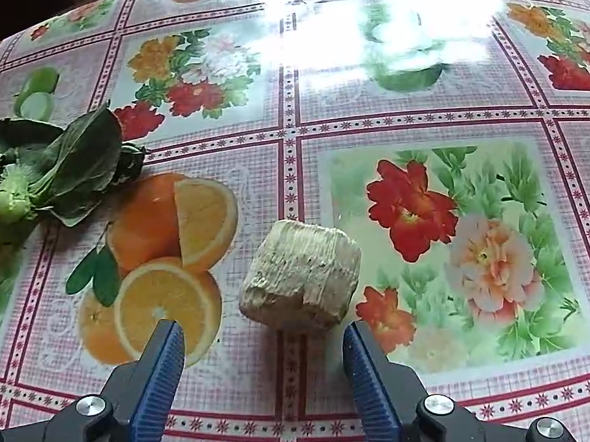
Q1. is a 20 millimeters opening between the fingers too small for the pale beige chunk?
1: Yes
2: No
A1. 1

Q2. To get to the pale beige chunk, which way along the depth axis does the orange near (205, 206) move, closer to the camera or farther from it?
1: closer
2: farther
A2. 1

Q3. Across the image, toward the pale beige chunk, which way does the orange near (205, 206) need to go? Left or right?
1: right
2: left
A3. 1

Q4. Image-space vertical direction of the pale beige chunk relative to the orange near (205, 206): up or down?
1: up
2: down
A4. 2

